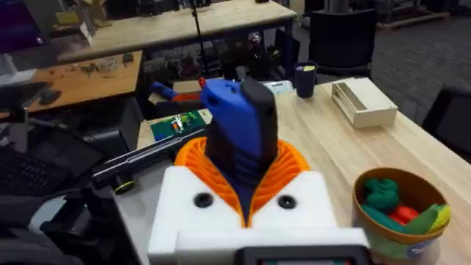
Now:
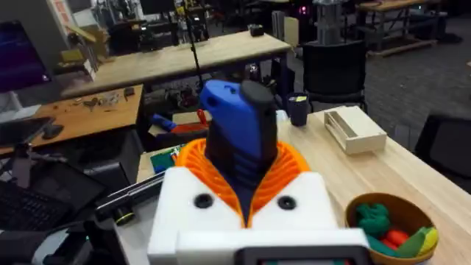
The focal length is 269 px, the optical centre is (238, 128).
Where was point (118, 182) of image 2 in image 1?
[117, 149]
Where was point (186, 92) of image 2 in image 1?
[187, 61]
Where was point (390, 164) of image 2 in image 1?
[399, 139]
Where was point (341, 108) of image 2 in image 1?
[349, 79]
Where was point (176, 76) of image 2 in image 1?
[176, 43]
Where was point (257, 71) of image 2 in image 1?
[260, 40]
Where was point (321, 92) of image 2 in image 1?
[328, 64]
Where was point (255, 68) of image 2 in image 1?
[258, 37]
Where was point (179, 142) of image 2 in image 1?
[181, 111]
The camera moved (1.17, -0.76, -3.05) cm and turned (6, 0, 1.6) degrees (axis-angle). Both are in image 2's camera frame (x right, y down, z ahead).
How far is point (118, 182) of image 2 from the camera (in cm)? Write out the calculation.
Same point in image 1: (117, 149)
Lens distortion: small
With the camera's turn undone = (117, 149) rotated by (-6, 0, -1.6) degrees = (116, 181)
Shift in x = 116 - 118 = -2 px, too small to triangulate
Estimated depth ≈ 145.9 cm
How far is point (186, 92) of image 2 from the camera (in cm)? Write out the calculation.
Same point in image 1: (187, 61)
Lens distortion: small
With the camera's turn undone = (187, 61) rotated by (-6, 0, -1.6) degrees = (187, 92)
Shift in x = 187 - 186 = 1 px, too small to triangulate
Estimated depth ≈ 324.7 cm
